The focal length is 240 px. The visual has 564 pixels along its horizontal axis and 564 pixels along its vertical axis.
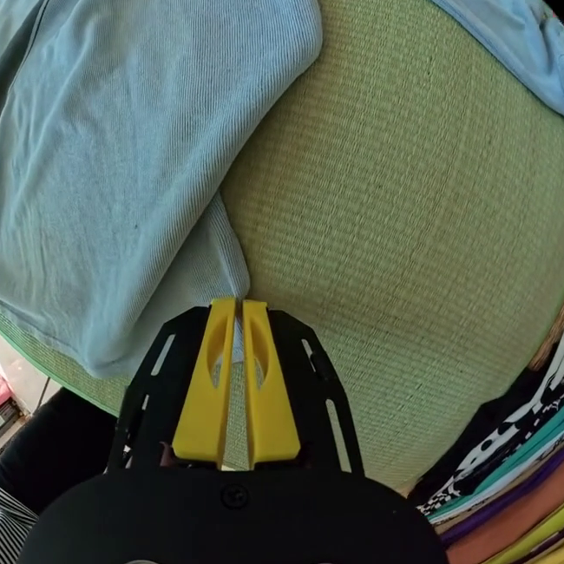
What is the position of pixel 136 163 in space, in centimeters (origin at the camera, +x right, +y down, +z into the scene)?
(-10.8, -9.6, 15.4)

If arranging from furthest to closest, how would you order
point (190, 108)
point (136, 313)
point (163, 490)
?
1. point (136, 313)
2. point (190, 108)
3. point (163, 490)

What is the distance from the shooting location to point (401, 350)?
182 mm

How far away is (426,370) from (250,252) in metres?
0.177

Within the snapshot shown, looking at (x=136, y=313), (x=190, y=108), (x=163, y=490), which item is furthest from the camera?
(x=136, y=313)

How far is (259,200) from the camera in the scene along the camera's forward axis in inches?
6.21

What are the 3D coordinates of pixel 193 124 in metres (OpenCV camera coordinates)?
(-0.053, -0.108, 0.138)

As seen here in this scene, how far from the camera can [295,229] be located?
162 mm

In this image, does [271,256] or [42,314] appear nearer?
[271,256]

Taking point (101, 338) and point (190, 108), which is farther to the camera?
point (101, 338)

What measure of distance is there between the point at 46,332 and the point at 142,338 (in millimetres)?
196

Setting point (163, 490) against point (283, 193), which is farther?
point (283, 193)

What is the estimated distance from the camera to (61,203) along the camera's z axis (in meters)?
0.170

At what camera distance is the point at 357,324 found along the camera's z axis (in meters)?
0.177

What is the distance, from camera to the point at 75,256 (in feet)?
0.608

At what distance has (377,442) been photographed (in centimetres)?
21.4

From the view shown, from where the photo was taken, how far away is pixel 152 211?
0.159m

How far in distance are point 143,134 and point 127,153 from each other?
2.1 centimetres

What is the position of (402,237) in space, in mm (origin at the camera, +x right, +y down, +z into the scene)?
(83, -31, 159)

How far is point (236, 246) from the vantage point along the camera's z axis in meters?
0.164

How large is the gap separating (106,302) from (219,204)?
0.484ft

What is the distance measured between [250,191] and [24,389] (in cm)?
339.9

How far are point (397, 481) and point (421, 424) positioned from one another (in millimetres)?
121
